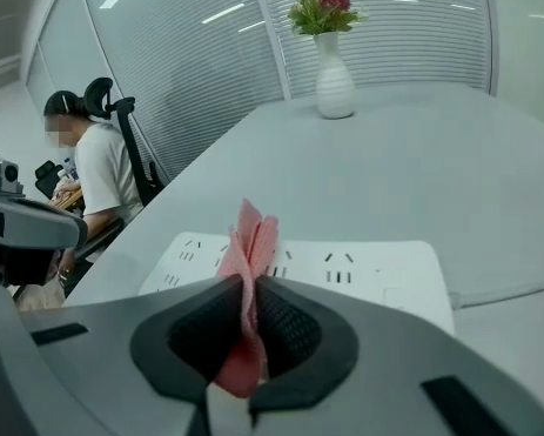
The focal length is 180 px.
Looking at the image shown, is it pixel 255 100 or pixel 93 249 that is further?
pixel 255 100

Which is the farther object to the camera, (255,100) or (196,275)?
(255,100)

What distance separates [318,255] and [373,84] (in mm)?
866

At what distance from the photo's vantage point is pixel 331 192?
21.0 centimetres

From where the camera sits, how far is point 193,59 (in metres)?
0.65

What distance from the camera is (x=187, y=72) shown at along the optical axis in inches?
28.01

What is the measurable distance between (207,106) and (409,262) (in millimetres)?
1100

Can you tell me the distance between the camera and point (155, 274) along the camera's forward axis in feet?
0.48

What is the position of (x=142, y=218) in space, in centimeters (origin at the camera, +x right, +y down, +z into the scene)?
(-23.1, 0.7, 27.3)

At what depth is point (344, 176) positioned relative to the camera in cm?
22.5

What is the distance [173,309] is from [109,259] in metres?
0.25

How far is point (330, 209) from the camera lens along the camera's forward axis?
0.19 m

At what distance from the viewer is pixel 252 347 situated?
108 mm

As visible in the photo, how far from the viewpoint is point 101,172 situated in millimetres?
504

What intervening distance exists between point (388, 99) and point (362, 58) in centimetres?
32.1

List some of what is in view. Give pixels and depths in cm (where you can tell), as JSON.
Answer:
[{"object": "white power strip", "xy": [373, 266], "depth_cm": 11.2}, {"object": "pink cloth", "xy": [247, 241]}]

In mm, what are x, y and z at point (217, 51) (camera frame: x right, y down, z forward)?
(-253, -817, 616)

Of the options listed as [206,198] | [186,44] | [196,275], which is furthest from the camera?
[186,44]
